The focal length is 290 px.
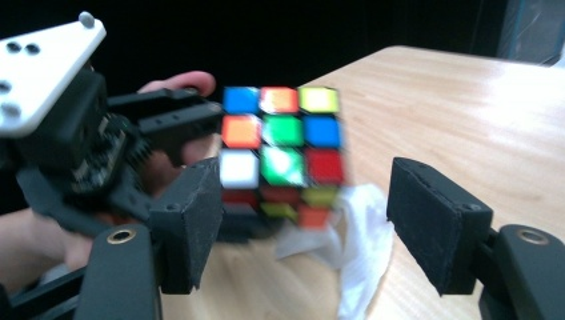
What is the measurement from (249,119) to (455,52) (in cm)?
137.1

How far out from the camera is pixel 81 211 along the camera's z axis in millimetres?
139

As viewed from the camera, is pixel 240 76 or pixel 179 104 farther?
pixel 240 76

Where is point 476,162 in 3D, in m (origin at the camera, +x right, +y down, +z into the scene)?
(0.186, 0.002, 0.275)

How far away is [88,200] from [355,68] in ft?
1.60

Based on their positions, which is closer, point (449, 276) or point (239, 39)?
point (449, 276)

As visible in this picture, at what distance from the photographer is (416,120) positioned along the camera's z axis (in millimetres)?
353

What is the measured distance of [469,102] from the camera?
360 millimetres

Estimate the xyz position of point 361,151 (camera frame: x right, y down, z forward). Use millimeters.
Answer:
(91, -10, 329)

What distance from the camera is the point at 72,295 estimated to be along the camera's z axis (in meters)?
0.06

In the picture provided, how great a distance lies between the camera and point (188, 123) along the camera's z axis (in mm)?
173

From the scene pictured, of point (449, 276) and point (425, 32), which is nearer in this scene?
point (449, 276)

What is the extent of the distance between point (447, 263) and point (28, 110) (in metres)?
0.14

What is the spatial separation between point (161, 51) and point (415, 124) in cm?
77.5

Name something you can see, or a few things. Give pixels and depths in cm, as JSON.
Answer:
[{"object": "cube", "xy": [283, 143], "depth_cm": 13.0}]

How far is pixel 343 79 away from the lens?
1.650ft

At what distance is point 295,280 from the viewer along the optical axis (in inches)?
8.65

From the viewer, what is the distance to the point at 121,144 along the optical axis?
0.497 feet
